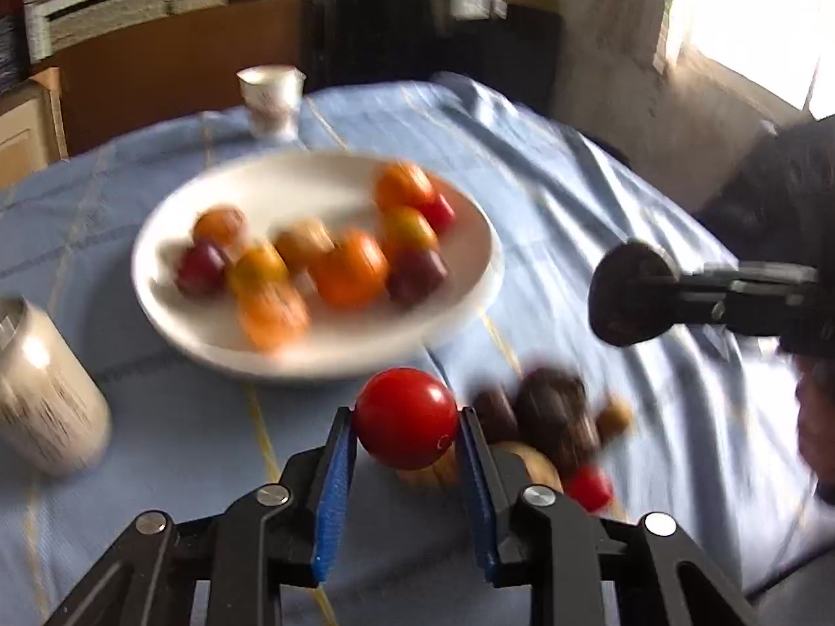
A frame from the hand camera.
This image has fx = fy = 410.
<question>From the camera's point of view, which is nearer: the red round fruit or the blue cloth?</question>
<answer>the red round fruit</answer>
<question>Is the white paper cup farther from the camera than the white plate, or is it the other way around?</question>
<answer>the white paper cup</answer>
